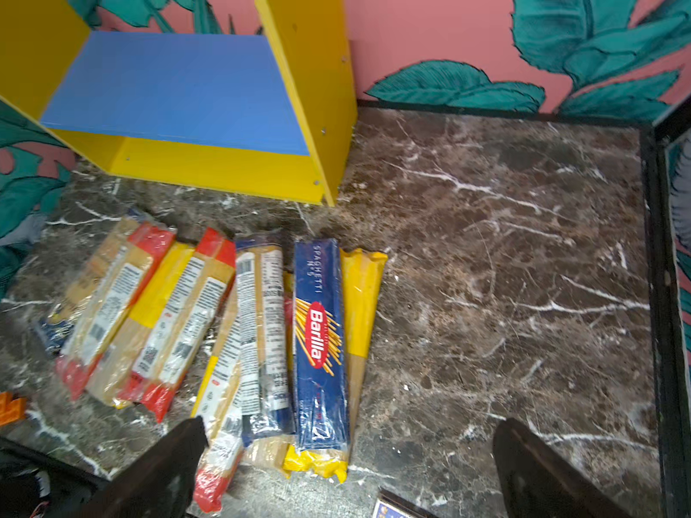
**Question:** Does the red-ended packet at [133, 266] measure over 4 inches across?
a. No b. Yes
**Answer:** a. No

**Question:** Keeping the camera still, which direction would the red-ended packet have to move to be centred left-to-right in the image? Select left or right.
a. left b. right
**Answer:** b. right

